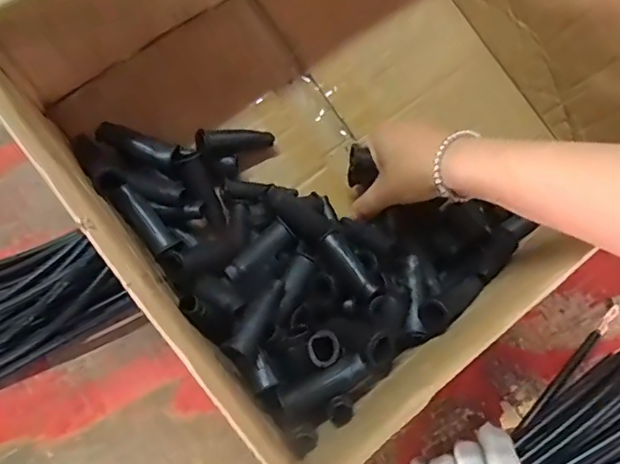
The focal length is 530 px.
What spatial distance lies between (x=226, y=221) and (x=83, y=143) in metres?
0.128

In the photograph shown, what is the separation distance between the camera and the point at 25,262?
0.474 metres

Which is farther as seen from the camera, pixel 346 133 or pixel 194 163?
pixel 346 133

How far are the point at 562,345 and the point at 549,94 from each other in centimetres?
23.4

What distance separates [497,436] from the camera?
1.281 feet

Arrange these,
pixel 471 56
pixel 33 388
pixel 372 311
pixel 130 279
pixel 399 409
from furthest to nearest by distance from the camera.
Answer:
pixel 471 56 > pixel 33 388 > pixel 372 311 > pixel 399 409 > pixel 130 279

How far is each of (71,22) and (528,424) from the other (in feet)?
1.551

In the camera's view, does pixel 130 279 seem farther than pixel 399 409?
No

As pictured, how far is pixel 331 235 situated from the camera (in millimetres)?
423

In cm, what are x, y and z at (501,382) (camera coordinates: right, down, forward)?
(16.6, 13.1, 46.2)

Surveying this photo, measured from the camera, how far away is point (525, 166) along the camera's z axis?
0.317 m

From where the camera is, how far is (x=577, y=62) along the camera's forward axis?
45.4 centimetres

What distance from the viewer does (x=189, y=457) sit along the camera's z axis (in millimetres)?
441

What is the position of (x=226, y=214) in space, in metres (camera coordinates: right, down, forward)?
(-0.070, -0.015, 0.446)

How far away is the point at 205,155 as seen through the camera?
420 mm

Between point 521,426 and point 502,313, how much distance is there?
165 millimetres

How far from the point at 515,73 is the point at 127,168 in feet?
1.215

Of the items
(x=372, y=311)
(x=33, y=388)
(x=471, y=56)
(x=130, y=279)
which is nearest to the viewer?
(x=130, y=279)

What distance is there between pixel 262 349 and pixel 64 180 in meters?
0.169

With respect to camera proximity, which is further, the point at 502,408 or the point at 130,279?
the point at 502,408

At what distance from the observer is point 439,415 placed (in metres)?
0.454

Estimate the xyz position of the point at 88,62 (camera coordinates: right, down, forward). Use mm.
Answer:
(-174, -133, 417)

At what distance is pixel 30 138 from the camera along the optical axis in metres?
0.286
